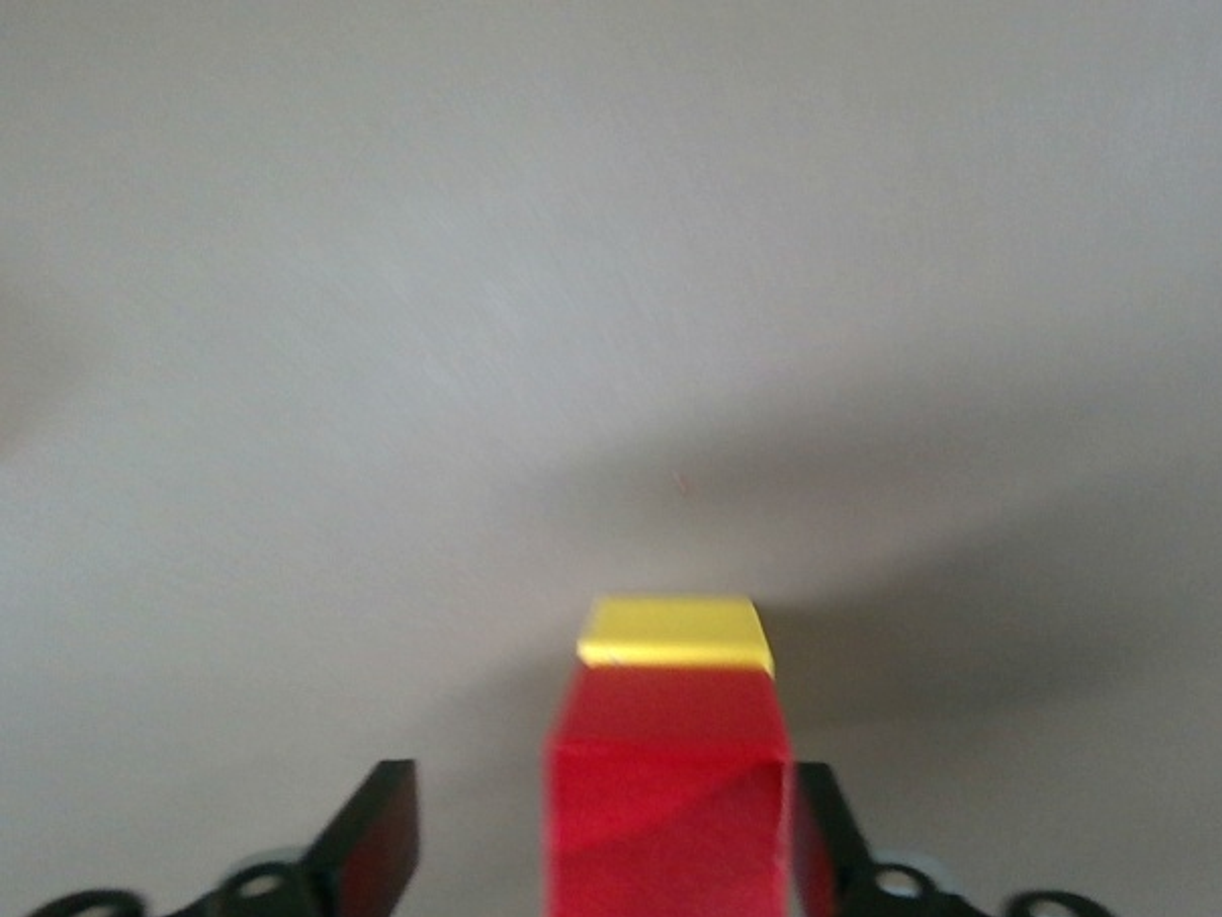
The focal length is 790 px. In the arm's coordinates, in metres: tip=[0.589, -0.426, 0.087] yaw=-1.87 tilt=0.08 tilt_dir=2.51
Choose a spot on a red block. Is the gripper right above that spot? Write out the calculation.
Red block: pixel (668, 841)
Spot straight below the gripper: (606, 782)
Offset right in the image ≈ 0.014 m
Offset up in the image ≈ -0.014 m
Image right, in the arm's axes = (cos(yaw), sin(yaw)) = (cos(-1.87), sin(-1.87)) = (-0.295, -0.956)
Image up, in the arm's axes = (-sin(yaw), cos(yaw)) = (0.956, -0.295)
Move = offset right * image right + offset up * image up = 0.014 * (-0.295, -0.956) + (-0.014) * (0.956, -0.295) = (-0.018, -0.009) m
New position = tip + move = (0.589, -0.426) + (-0.018, -0.009) = (0.571, -0.435) m
Distance to move = sqrt((-0.018)^2 + (-0.009)^2) = 0.02012 m
Lined up (within 0.02 m)? 0.02012 >= 0.02, so no
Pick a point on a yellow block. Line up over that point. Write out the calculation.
Yellow block: pixel (674, 632)
Spot straight below the gripper: (606, 782)
Offset right in the image ≈ 0.015 m
Offset up in the image ≈ 0.010 m
Image right, in the arm's axes = (cos(yaw), sin(yaw)) = (cos(-1.87), sin(-1.87)) = (-0.295, -0.956)
Image up, in the arm's axes = (-sin(yaw), cos(yaw)) = (0.956, -0.295)
Move = offset right * image right + offset up * image up = 0.015 * (-0.295, -0.956) + 0.010 * (0.956, -0.295) = (0.005, -0.017) m
New position = tip + move = (0.589, -0.426) + (0.005, -0.017) = (0.594, -0.443) m
Distance to move = sqrt(0.005^2 + (-0.017)^2) = 0.018 m
Lined up already (within 0.02 m)? 0.018 < 0.02, so yes
